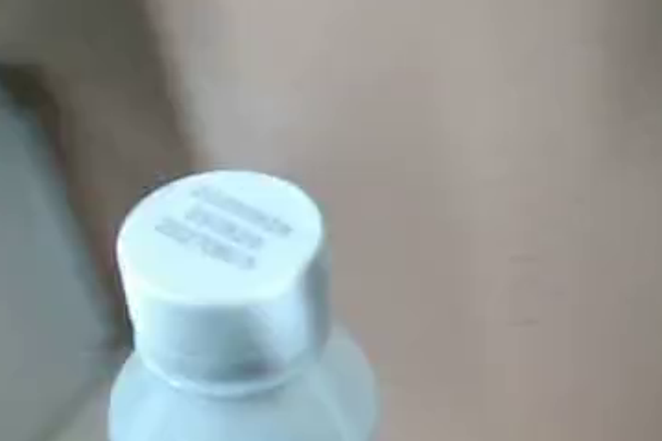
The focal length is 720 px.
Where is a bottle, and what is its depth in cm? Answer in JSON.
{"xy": [242, 401], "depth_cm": 10.1}
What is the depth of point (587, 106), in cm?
22.3
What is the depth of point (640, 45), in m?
0.21
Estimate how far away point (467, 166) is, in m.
0.24
